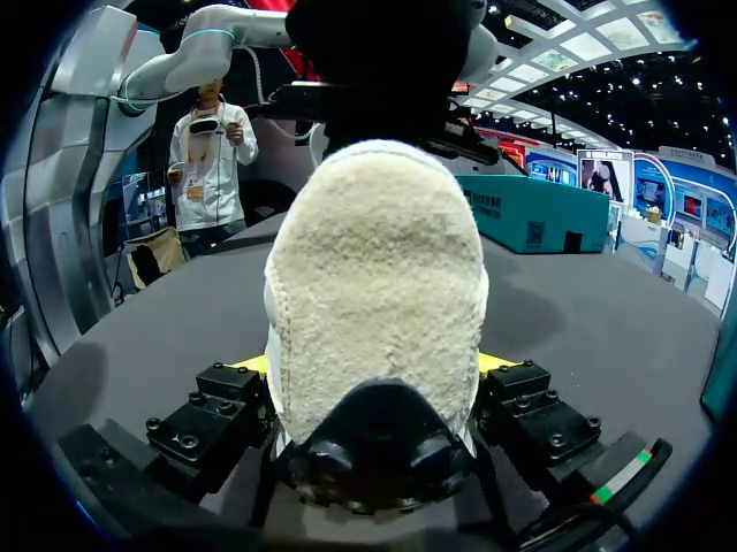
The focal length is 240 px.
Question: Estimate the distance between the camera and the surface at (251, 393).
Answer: about 68 mm

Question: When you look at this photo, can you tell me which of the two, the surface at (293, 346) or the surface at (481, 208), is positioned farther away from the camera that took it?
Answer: the surface at (481, 208)

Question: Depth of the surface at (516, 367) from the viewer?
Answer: about 75 mm

